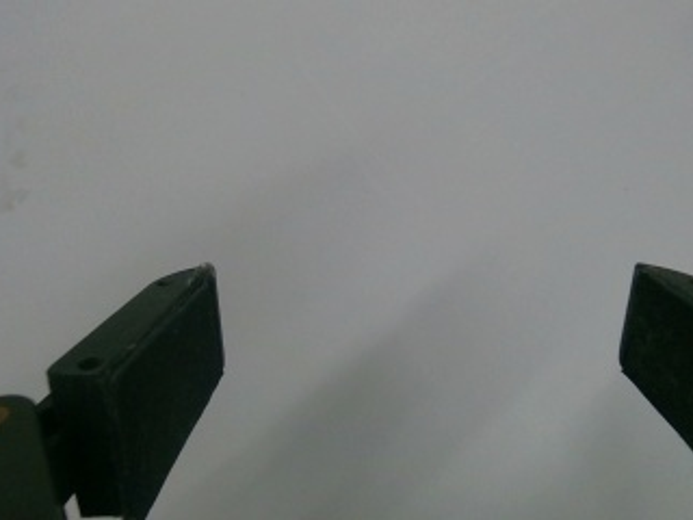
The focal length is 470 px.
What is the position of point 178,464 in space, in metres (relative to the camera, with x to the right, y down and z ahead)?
(-0.049, 0.060, 0.141)

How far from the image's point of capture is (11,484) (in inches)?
2.04

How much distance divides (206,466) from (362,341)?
60 millimetres

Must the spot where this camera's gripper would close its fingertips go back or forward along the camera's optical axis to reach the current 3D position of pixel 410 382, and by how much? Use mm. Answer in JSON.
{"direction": "forward", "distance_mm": 37}

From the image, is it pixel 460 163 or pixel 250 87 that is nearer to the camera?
pixel 460 163

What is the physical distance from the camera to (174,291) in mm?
84

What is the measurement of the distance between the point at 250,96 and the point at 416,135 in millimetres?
82

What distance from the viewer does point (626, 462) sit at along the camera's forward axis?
13.4 centimetres

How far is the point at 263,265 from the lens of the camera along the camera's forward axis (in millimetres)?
176

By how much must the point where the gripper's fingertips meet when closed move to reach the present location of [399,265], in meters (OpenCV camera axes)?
(0.004, -0.006, 0.060)

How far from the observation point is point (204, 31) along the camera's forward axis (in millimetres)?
253

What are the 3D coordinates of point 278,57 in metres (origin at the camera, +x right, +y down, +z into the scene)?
(-0.034, -0.103, 0.239)

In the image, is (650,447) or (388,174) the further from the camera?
(388,174)

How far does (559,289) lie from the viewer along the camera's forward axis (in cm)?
16.5

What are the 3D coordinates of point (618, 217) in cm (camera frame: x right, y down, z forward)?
(10.7, -1.7, 17.9)

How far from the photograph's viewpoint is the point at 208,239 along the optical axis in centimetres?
18.4

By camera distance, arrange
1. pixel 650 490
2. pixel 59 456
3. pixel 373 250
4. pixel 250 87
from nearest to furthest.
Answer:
pixel 59 456, pixel 650 490, pixel 373 250, pixel 250 87

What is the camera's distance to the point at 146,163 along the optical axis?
20.6 centimetres

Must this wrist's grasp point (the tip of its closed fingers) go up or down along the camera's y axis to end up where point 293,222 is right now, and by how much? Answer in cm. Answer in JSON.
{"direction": "up", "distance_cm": 2.2}

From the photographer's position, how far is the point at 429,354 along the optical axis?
15.5 cm

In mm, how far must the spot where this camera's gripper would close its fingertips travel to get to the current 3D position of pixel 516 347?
62

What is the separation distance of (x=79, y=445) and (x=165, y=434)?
0.014 metres

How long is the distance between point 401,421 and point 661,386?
0.253ft

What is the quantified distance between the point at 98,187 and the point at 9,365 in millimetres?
76

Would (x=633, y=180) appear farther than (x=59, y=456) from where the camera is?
Yes

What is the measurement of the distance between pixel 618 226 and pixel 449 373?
92mm

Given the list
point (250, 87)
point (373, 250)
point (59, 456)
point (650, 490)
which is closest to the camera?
point (59, 456)
